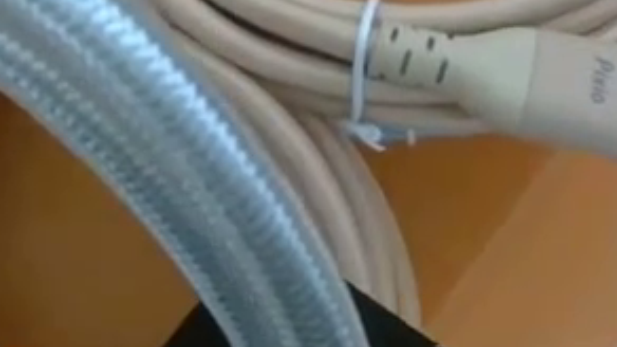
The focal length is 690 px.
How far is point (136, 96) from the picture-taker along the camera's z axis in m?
0.055

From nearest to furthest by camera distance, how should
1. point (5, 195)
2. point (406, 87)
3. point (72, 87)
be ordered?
1. point (72, 87)
2. point (406, 87)
3. point (5, 195)

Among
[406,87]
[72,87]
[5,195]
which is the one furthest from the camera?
[5,195]

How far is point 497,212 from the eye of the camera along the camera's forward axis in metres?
0.191

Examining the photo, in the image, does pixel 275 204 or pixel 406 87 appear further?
pixel 406 87

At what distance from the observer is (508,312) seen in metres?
0.191

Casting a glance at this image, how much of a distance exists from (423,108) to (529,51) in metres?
0.019

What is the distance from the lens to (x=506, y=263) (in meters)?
0.191

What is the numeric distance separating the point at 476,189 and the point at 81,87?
0.493 ft

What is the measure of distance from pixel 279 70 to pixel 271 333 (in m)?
0.068

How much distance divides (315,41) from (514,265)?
10.0cm

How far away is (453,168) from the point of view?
190 mm

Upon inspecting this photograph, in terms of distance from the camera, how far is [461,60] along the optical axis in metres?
0.114

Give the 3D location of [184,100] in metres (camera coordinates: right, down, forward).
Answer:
(-0.011, -0.006, 0.057)

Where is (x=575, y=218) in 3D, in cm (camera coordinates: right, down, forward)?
(6.9, 1.2, 19.1)

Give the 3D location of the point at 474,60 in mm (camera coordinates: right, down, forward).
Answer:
(26, -18, 114)

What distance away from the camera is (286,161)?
0.422ft

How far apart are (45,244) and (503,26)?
13.0cm

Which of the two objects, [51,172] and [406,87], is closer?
[406,87]

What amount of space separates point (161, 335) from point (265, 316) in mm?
130

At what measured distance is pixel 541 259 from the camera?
19.1cm

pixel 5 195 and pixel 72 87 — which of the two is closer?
pixel 72 87

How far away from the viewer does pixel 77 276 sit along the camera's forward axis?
0.595 feet
